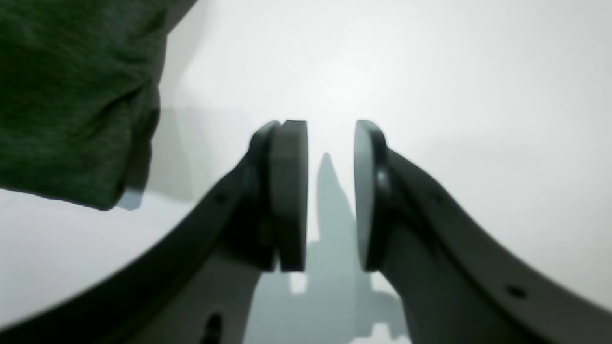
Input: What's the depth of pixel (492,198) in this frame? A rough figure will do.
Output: Estimated at 17 cm.
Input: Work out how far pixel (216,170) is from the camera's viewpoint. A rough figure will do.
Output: 17 cm.
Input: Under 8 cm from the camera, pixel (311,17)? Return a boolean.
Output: False
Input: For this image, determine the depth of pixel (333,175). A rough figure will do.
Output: About 17 cm from the camera.
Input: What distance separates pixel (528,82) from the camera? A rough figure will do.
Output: I'd say 17 cm.
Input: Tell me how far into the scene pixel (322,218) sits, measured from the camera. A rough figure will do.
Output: 18 cm, roughly.
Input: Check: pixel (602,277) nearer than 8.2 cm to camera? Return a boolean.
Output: False
